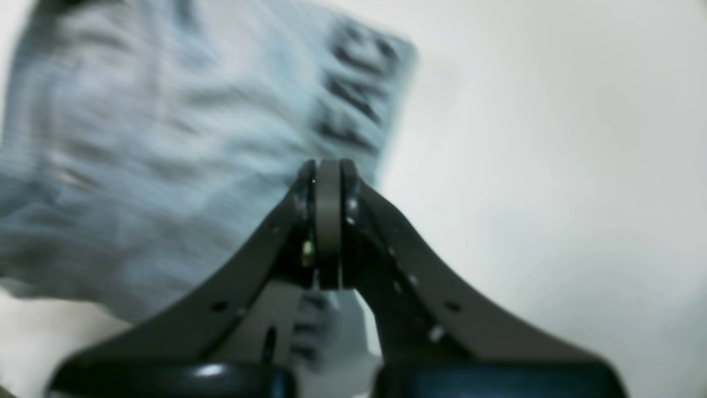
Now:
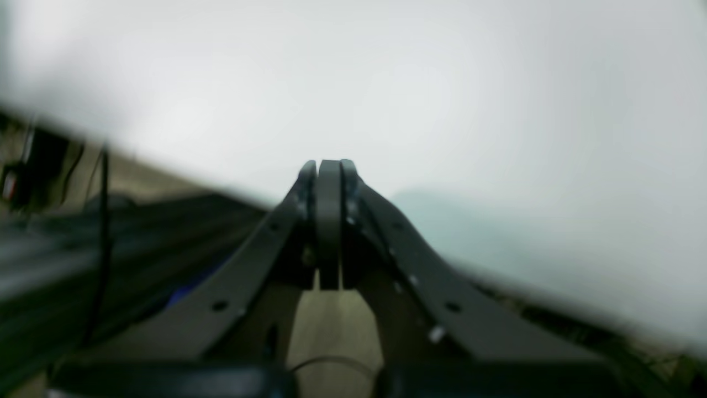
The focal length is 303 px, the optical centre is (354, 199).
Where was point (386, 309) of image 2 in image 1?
on the gripper
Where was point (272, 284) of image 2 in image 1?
on the gripper
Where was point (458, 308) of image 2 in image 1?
on the gripper
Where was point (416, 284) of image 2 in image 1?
on the gripper
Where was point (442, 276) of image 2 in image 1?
on the gripper
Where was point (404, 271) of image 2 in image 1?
on the gripper
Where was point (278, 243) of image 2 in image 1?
on the gripper
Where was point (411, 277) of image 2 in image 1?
on the gripper
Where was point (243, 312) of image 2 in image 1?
on the gripper
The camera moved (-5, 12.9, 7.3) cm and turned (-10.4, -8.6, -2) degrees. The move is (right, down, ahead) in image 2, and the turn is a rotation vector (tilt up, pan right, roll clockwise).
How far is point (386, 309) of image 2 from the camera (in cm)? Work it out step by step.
In image 1: it moves with the camera, so can't triangulate
Depth ≈ 7.8 cm
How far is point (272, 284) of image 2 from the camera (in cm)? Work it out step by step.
In image 1: it moves with the camera, so can't triangulate
Depth ≈ 6.9 cm
